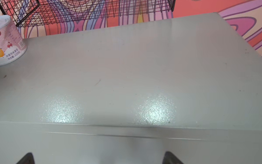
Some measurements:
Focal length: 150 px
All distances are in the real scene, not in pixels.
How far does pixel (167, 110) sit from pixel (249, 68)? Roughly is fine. ~11 centimetres.
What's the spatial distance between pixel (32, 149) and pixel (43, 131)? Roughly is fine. ~8 centimetres.
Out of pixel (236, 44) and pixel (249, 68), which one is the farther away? Pixel (236, 44).
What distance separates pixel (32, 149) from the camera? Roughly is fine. ~21 centimetres.
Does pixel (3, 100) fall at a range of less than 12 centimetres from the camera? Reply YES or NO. NO.
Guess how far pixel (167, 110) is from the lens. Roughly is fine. ~16 centimetres.
